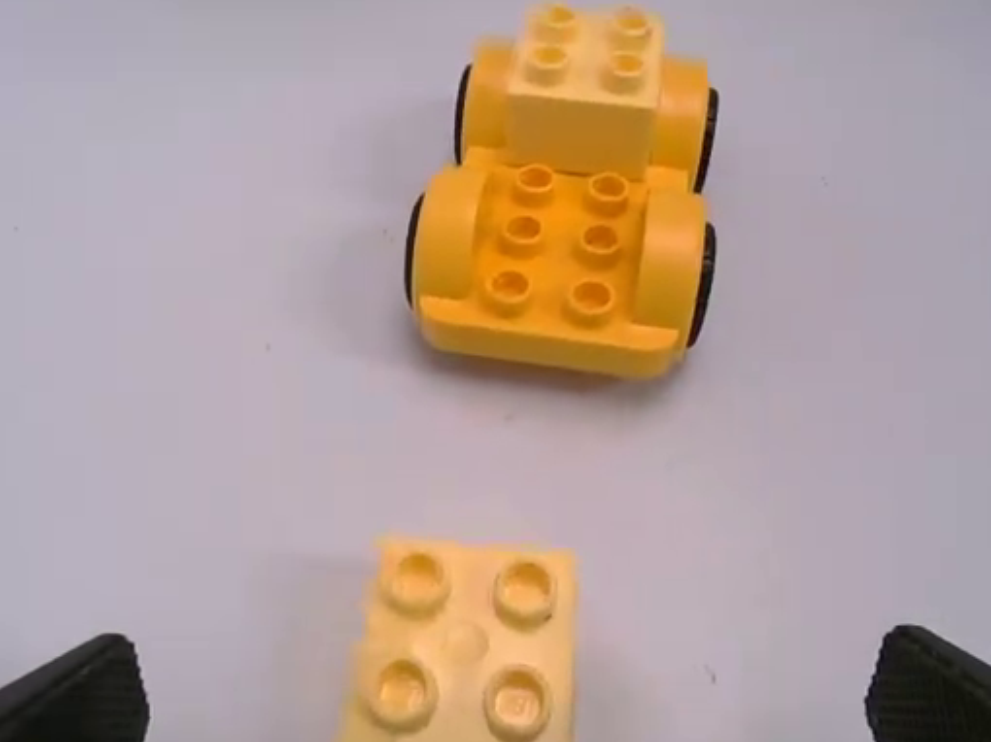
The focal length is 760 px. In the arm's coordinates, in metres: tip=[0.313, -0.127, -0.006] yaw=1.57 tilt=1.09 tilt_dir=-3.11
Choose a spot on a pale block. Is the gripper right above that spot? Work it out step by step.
Pale block: at (463, 704)
Where the gripper would land: (513, 691)
Error right in the image ≈ -0.007 m
Error up in the image ≈ -0.002 m
Image right, in the arm's axes = (cos(yaw), sin(yaw)) = (cos(1.57), sin(1.57)) = (0.001, 1.000)
Image up, in the arm's axes = (-sin(yaw), cos(yaw)) = (-1.000, 0.001)
Move = error right × image right + error up × image up = -0.007 × (0.001, 1.000) + (-0.002) × (-1.000, 0.001) = (0.002, -0.007) m
Target = tip + move = (0.313, -0.127) + (0.002, -0.007) = (0.315, -0.134) m
Length of the move = √(0.002² + (-0.007)²) = 0.007 m
Lined up (within 0.02 m)? 0.007 < 0.02, so yes
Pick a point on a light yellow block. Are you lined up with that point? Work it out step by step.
Light yellow block: at (587, 92)
Where the gripper would land: (513, 691)
Error right in the image ≈ 0.017 m
Error up in the image ≈ 0.115 m
Image right, in the arm's axes = (cos(yaw), sin(yaw)) = (cos(1.57), sin(1.57)) = (0.001, 1.000)
Image up, in the arm's axes = (-sin(yaw), cos(yaw)) = (-1.000, 0.001)
Move = error right × image right + error up × image up = 0.017 × (0.001, 1.000) + 0.115 × (-1.000, 0.001) = (-0.115, 0.017) m
Target = tip + move = (0.313, -0.127) + (-0.115, 0.017) = (0.198, -0.110) m
Length of the move = √((-0.115)² + 0.017²) = 0.116 m
Lined up (within 0.02 m)? 0.116 ≥ 0.02, so no
